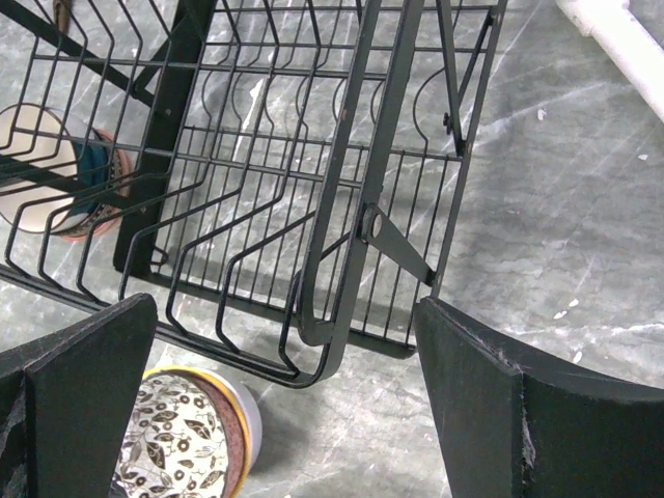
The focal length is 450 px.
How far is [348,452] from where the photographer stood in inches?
14.99

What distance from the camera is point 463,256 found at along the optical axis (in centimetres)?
37.1

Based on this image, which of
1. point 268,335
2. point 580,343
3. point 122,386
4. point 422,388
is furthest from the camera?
point 268,335

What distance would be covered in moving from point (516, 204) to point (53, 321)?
19.76 inches

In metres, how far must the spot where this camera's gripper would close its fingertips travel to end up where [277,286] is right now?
0.274

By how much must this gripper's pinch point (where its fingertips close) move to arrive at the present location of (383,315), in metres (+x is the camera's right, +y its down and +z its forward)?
(0.059, 0.039, 0.237)

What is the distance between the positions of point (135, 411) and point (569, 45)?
18.10 inches

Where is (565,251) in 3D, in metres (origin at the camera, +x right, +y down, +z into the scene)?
(0.175, 0.002, 0.350)

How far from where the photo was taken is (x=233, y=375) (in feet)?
1.386

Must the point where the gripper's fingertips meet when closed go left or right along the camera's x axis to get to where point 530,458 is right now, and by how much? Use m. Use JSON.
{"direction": "right", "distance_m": 0.049}

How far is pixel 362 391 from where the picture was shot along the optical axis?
0.383 metres

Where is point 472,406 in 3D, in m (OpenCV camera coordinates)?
(0.031, 0.035, 0.101)

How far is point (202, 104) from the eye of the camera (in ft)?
1.536

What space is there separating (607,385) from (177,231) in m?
0.438

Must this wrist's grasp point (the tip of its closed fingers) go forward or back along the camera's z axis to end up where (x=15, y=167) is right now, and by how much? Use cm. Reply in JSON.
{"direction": "forward", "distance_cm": 13.3}

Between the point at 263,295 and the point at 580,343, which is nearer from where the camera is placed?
the point at 580,343

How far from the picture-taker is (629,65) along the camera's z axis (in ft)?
1.092

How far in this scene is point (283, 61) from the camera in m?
0.445

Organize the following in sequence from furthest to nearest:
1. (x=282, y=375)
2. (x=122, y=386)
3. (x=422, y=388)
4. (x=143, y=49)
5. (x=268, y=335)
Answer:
(x=143, y=49)
(x=268, y=335)
(x=422, y=388)
(x=282, y=375)
(x=122, y=386)

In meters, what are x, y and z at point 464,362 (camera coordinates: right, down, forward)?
(0.030, 0.026, 0.106)

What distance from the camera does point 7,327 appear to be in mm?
522

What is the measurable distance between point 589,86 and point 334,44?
0.220 m

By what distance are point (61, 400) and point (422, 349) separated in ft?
0.321

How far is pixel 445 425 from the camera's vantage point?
0.120 meters

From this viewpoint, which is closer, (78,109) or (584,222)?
(584,222)

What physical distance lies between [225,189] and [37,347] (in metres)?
0.367

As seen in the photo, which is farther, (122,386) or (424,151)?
(424,151)
